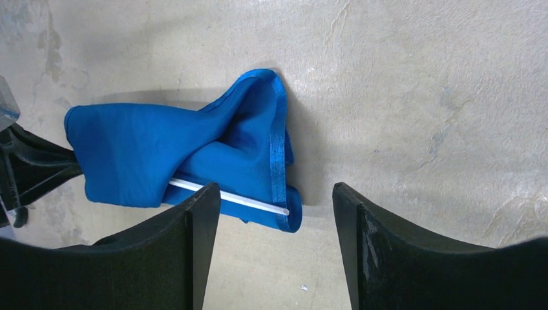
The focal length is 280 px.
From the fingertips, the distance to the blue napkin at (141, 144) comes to 0.14 m.
